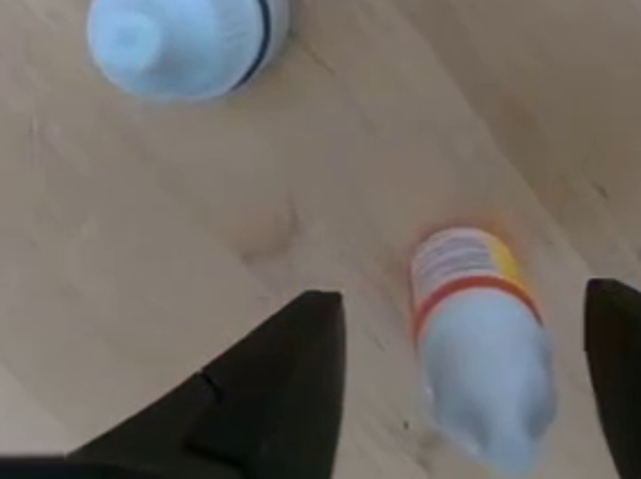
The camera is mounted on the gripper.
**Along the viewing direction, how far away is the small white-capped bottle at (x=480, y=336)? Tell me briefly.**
The range from the camera to the small white-capped bottle at (x=480, y=336) is 9.5 cm.

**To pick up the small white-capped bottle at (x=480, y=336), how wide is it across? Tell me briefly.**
Width-wise, the small white-capped bottle at (x=480, y=336) comes in at 1.7 cm.

